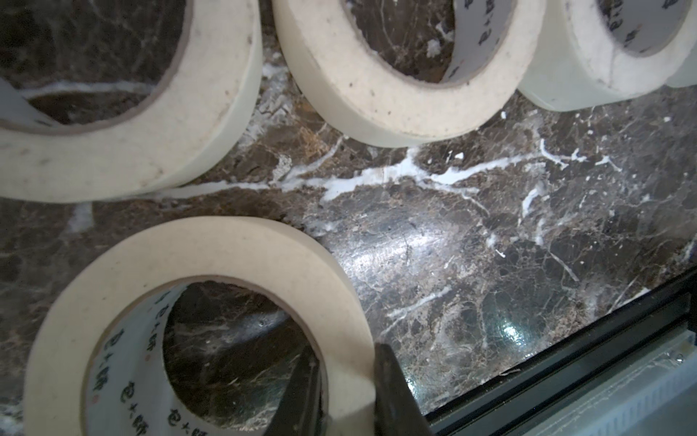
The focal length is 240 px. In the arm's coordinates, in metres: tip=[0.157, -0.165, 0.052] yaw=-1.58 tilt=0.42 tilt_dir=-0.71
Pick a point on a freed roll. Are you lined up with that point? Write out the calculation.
Freed roll: at (613, 47)
Where the gripper would land: (346, 356)
Offset right in the image: about 0.141 m
Offset up in the image: about 0.124 m
Image right, in the arm's axes = (cos(yaw), sin(yaw)) = (cos(-1.58), sin(-1.58)) = (-0.009, -1.000)
Image up, in the arm's axes = (-sin(yaw), cos(yaw)) = (1.000, -0.009)
Move = offset right * image right + offset up * image up = 0.141 * (-0.009, -1.000) + 0.124 * (1.000, -0.009) = (0.123, -0.142) m
Target = tip + move = (0.157, -0.165) + (0.123, -0.142) = (0.280, -0.307) m
Distance to move = sqrt(0.123^2 + (-0.142)^2) = 0.188 m
Lined up (within 0.02 m)? 0.188 >= 0.02, so no
